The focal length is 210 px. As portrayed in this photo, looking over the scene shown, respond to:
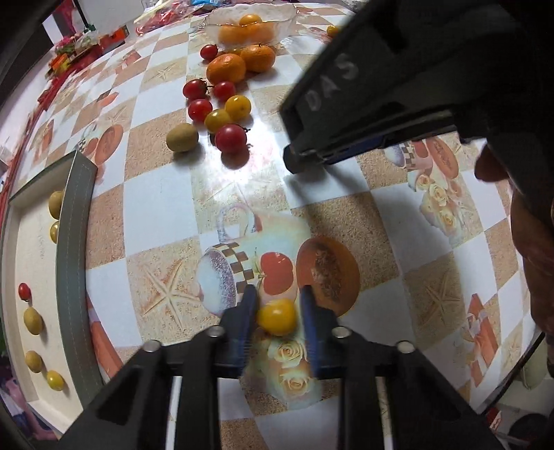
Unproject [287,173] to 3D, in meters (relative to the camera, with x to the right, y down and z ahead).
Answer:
(0.006, -0.044, 0.148)

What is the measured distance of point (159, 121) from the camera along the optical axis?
6.30 inches

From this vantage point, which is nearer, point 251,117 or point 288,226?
point 288,226

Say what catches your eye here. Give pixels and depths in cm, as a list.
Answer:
- yellow cherry tomato [276, 317]: 11.1 cm

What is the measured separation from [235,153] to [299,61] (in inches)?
6.09

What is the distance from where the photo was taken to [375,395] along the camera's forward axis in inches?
1.75

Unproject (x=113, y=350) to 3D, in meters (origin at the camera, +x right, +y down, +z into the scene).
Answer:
(-0.130, 0.090, 0.111)

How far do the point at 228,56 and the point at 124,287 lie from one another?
21.9 centimetres

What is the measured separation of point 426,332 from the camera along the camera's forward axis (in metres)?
0.12

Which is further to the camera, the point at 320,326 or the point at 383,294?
the point at 383,294

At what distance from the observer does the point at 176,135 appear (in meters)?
0.13

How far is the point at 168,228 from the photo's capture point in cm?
13.6

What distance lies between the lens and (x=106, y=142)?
15.6 centimetres

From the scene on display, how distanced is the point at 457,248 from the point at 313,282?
0.444 ft

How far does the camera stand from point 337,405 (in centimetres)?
10.9

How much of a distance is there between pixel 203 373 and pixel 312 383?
0.09 metres

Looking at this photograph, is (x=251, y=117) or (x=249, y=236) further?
(x=251, y=117)

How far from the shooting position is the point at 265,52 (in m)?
0.15
